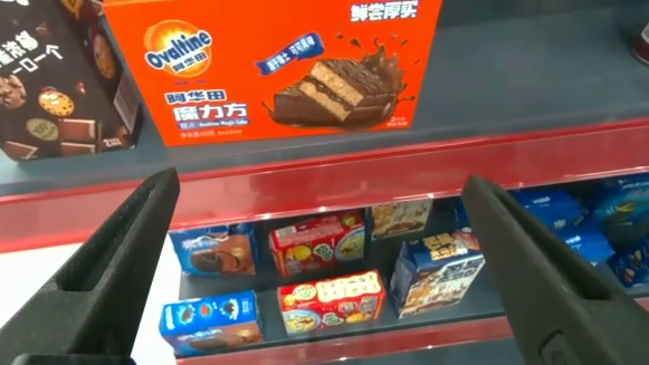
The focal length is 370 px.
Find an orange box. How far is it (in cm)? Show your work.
Pixel: (255, 68)
Edge pixels: (132, 73), (422, 73)
Apparent size = 422 - 132 = 290 px
Actual size ≈ 18.0 cm
Distance from the camera = focal length · actual size / apparent size = 370 · 18.0 / 290 = 23.0 cm
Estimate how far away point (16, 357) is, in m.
0.065
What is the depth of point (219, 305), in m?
0.541
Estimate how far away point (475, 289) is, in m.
0.610
